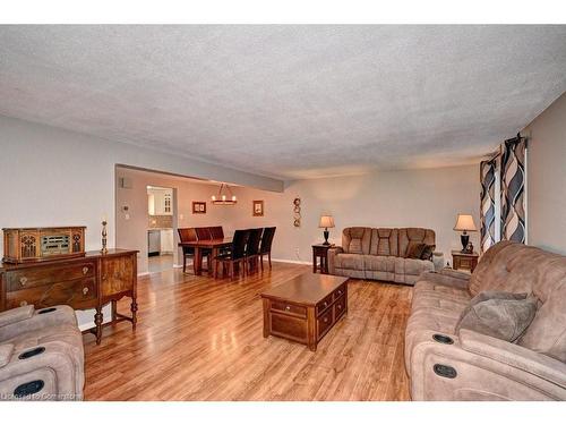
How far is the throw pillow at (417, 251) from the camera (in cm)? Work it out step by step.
Opposite edges: (406, 253), (423, 253)
Physical size ≈ 30.6 cm
Size in pixels = 423 - 406 = 17 px
Focal length ≈ 260 px
Distance = focal length · physical size / size in pixels = 260 · 30.6 / 17 = 468.0 cm
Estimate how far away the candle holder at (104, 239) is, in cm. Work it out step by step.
Opposite edges: (104, 220), (104, 253)
Physical size ≈ 37.3 cm
Size in pixels = 253 - 220 = 33 px
Distance = focal length · physical size / size in pixels = 260 · 37.3 / 33 = 293.9 cm
